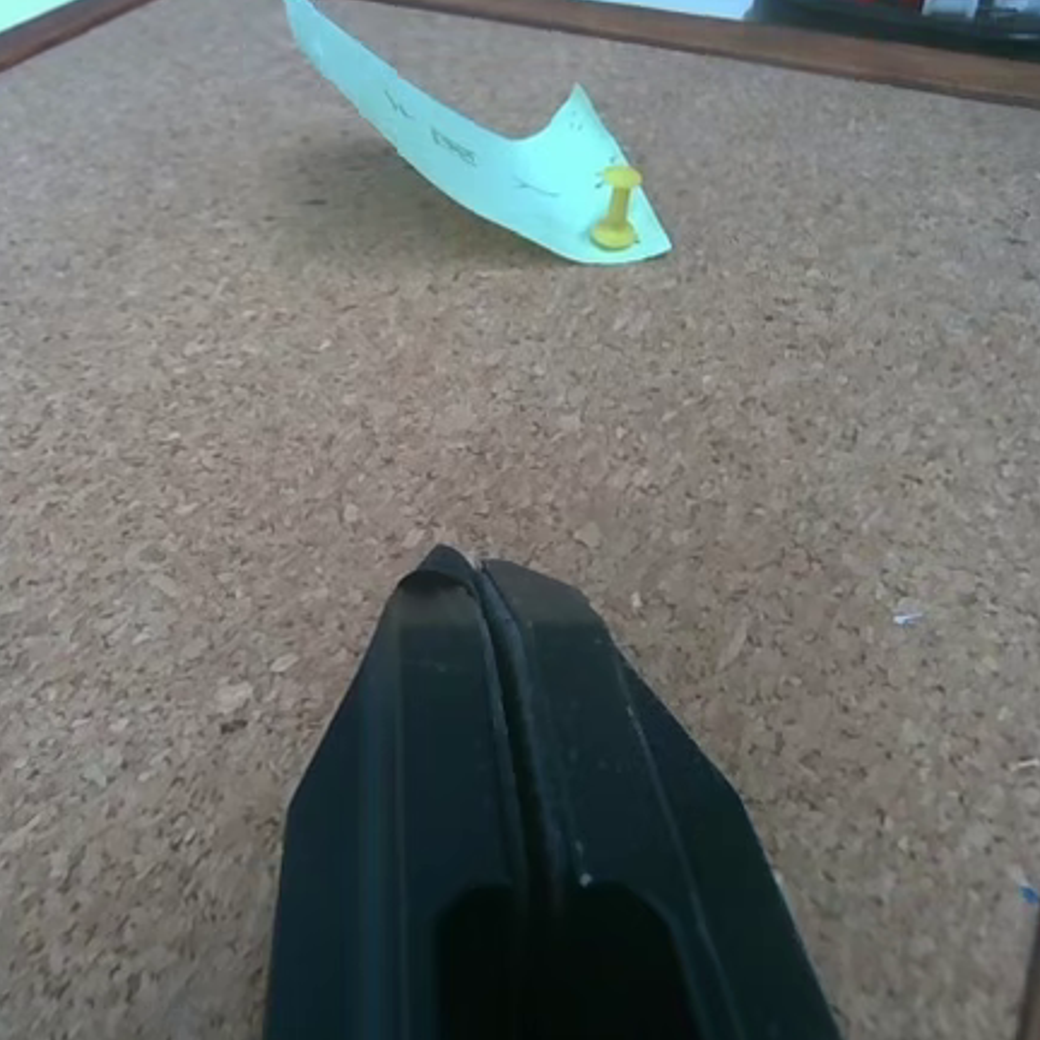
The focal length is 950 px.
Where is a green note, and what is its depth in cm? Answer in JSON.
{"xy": [538, 184], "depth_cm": 18.1}
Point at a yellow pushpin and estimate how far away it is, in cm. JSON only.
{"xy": [615, 232], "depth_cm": 16.7}
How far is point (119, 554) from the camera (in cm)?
12.2
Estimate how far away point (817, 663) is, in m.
0.11
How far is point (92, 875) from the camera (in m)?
0.09
